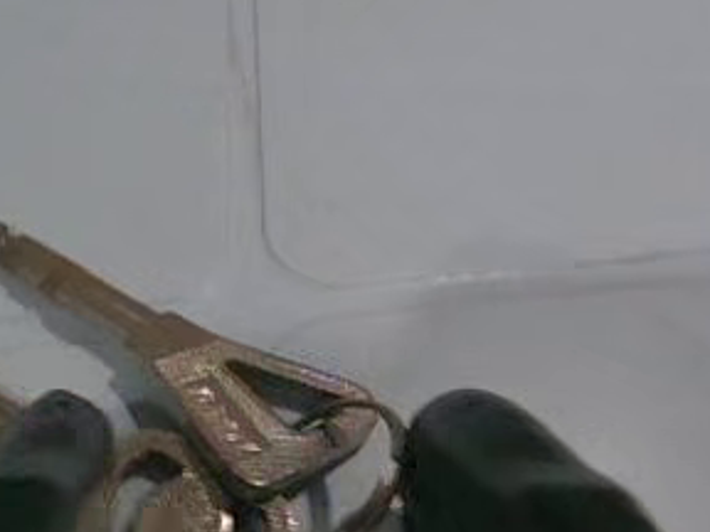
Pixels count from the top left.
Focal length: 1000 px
1. Which is closer to the camera if you compare point x=681, y=121 and point x=679, y=316?
point x=679, y=316
2. Does point x=449, y=294 lie farther from the camera than point x=408, y=87? Reply YES or NO.
NO.
3. Which is farther away in this picture, point x=11, y=314 or point x=499, y=513?
point x=11, y=314
